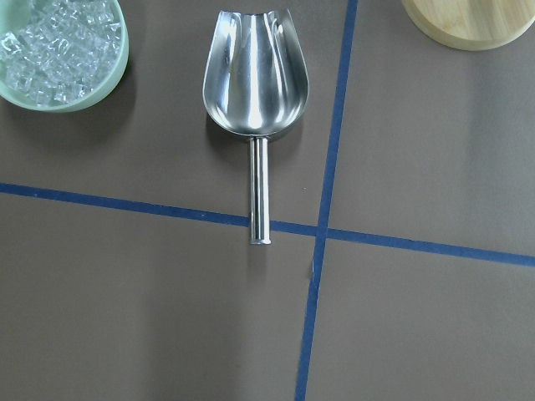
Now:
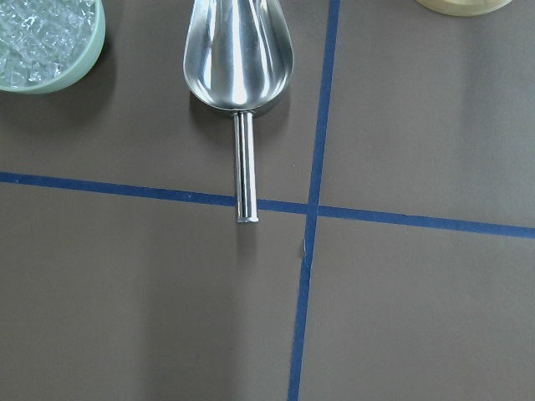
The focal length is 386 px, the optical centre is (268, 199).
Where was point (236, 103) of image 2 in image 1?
[252, 127]
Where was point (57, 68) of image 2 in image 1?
[81, 89]
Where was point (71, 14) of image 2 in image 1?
[96, 38]
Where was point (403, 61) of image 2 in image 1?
[412, 92]
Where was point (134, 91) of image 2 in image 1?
[152, 112]
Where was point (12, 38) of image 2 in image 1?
[39, 58]
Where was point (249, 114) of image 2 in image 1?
[264, 139]
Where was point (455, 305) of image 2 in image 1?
[458, 330]
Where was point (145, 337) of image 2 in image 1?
[155, 352]
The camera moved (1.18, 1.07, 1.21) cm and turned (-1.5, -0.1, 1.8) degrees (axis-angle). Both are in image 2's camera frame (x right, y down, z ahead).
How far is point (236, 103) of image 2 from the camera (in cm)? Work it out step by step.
Match in image 1: (252, 127)
Lens distortion: small
With the camera's turn undone = (252, 127) rotated by (1.5, 0.1, -1.8) degrees = (250, 117)
Parallax in x = 250 - 236 = 14 px
Pixels from centre = 250 - 268 = -18 px
Depth = (focal length · move right - pixels from centre · move ahead) / parallax = (386 · 1.18 - (-18) · 1.21) / 14 = (455.48 - (-21.78)) / 14 = 477.26 / 14 = 34.1 cm
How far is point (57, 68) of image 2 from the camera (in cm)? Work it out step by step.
Match in image 1: (81, 89)
Lens distortion: small
With the camera's turn undone = (81, 89) rotated by (1.5, 0.1, -1.8) degrees = (77, 84)
Parallax in x = 77 - 57 = 20 px
Pixels from centre = 77 - 268 = -191 px
Depth = (focal length · move right - pixels from centre · move ahead) / parallax = (386 · 1.18 - (-191) · 1.21) / 20 = (455.48 - (-231.11)) / 20 = 686.59 / 20 = 34.3 cm
